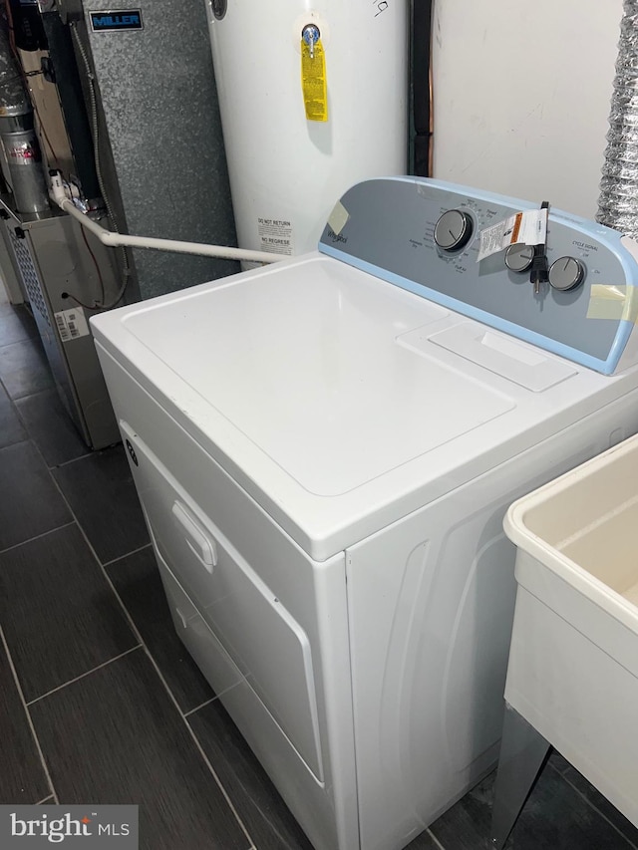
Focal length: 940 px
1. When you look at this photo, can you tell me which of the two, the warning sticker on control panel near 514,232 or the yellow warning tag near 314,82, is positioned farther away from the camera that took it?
the yellow warning tag
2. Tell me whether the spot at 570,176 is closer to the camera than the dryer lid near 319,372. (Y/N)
N
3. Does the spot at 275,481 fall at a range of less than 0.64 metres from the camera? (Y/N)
N
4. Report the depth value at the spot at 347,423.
161 centimetres
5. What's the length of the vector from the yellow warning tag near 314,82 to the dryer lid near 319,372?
77 centimetres
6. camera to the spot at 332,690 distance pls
161 centimetres
